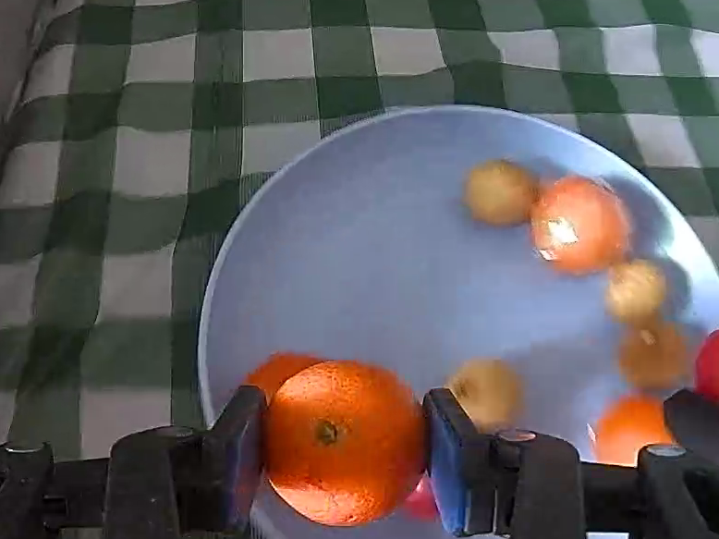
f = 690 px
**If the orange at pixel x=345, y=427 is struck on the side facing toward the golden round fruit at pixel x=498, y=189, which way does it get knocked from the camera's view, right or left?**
left

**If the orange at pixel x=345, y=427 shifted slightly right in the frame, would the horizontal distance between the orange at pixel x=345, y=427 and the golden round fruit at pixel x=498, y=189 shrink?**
yes

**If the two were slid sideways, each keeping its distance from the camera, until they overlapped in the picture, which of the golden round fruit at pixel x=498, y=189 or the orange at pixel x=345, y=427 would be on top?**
the orange

